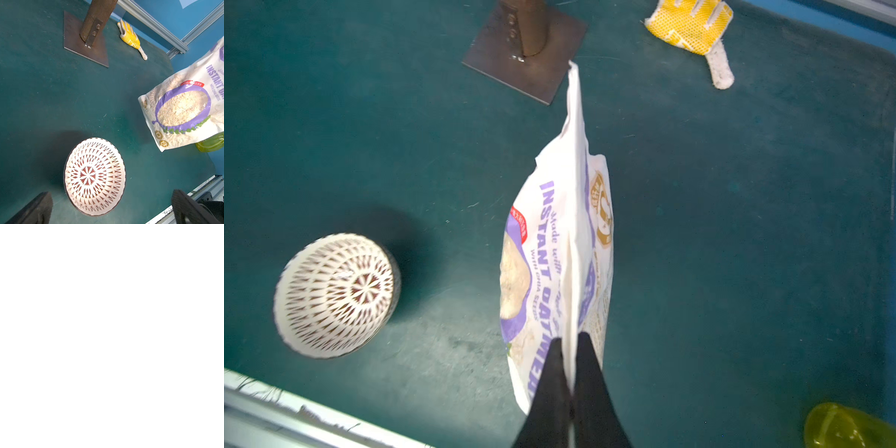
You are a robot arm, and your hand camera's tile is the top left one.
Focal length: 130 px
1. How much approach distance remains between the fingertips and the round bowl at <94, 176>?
Around 108 millimetres
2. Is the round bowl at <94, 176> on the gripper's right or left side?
Left
